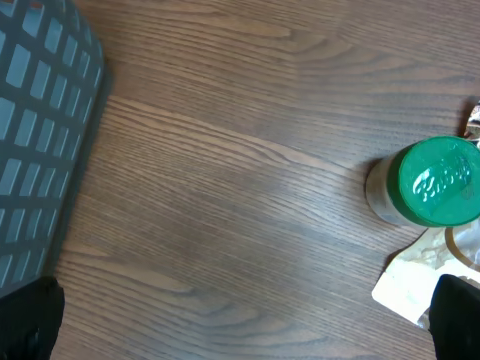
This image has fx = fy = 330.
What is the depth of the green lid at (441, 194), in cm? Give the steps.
Actual size ≈ 6.3 cm
Edge pixels: (441, 137), (441, 226)
Size in pixels = 226 − 137 = 89 px
Depth = focal length × actual size / size in pixels = 330 × 6.3 / 89 = 23.4 cm
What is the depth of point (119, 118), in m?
0.35
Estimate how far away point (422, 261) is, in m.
0.29
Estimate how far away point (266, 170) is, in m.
0.33
